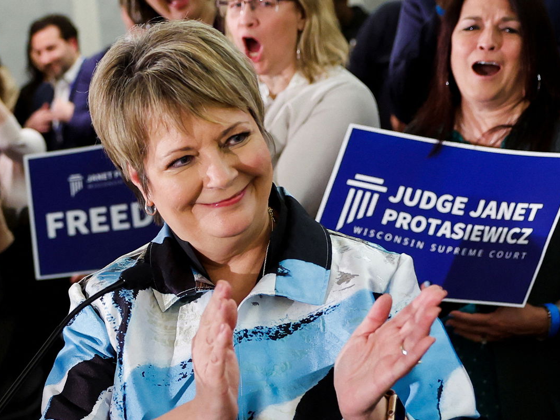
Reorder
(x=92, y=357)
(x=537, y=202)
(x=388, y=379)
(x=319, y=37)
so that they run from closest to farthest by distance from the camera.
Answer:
(x=388, y=379) < (x=92, y=357) < (x=537, y=202) < (x=319, y=37)

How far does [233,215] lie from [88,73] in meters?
1.69

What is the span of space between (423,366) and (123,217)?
1.39 meters

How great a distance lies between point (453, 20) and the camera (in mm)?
2031

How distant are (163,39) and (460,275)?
0.94m

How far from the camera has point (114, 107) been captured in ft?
4.15

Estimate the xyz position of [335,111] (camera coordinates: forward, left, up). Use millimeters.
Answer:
(2108, -151, 267)

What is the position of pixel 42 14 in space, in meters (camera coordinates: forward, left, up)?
(5.31, 1.63, 1.34)

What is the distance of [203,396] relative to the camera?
3.67 feet

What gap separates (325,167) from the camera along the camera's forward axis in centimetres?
206

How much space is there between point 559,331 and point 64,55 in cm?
256

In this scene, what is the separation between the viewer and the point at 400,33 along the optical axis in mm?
2401

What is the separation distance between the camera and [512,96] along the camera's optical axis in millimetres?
1977

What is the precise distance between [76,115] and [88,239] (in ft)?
1.95

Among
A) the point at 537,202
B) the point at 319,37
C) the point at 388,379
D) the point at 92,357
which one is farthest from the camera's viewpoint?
the point at 319,37

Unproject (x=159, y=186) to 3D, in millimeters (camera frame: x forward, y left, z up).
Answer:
(1278, 198, 39)

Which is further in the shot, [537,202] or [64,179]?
[64,179]

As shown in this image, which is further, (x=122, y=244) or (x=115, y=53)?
(x=122, y=244)

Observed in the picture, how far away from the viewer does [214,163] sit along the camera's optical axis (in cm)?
124

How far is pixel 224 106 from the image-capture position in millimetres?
1249

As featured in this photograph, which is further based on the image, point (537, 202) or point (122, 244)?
point (122, 244)

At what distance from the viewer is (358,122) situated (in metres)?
2.11

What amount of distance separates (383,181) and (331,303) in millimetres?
648
